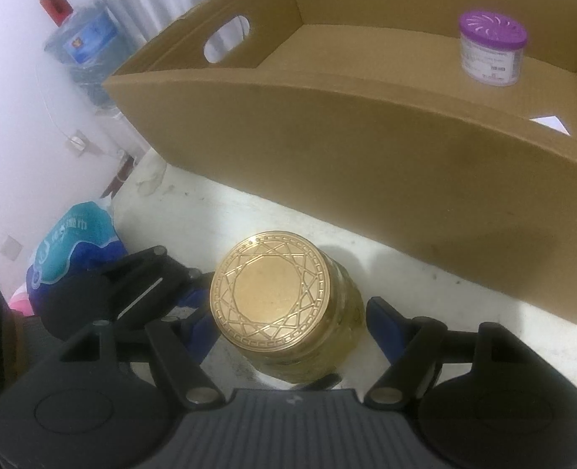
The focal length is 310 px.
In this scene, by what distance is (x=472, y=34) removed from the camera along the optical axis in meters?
0.196

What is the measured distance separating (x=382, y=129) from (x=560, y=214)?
73 mm

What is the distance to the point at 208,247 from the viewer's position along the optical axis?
0.238m

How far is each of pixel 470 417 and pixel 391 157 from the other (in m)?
0.095

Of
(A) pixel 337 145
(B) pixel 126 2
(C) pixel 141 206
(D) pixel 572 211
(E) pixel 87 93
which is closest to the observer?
(D) pixel 572 211

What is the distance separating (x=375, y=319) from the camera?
0.114m

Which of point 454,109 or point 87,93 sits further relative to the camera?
point 87,93

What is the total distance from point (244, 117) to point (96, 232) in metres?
0.161

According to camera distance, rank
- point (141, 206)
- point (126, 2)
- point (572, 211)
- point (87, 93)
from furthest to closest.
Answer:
1. point (87, 93)
2. point (126, 2)
3. point (141, 206)
4. point (572, 211)

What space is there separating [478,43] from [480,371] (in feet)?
0.884

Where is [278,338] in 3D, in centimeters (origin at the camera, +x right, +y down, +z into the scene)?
(-0.4, 3.5, 10.2)

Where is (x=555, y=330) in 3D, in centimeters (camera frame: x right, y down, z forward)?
(15.7, 5.7, 12.9)

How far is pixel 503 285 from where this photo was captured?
14.3cm

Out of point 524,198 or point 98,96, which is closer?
point 524,198

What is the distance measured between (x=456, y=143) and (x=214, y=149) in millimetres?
161

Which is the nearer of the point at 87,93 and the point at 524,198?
the point at 524,198

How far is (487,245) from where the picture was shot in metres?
0.123

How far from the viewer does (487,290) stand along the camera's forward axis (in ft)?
0.515

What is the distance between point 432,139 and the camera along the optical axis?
9.4cm

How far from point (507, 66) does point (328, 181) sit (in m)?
0.216

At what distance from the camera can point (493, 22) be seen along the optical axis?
7.61 inches

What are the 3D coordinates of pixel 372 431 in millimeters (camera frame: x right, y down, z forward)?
(15, 36, 48)

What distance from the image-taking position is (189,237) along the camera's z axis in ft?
0.820
